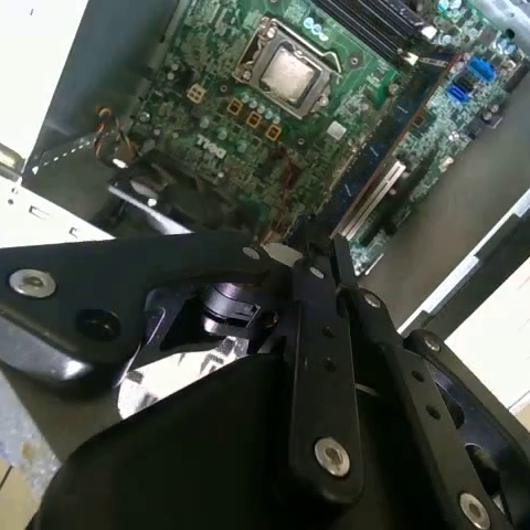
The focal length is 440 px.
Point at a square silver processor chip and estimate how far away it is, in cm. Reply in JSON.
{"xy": [287, 76], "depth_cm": 34.4}
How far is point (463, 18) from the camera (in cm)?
33.0
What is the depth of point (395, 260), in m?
0.388
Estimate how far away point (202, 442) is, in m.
0.065
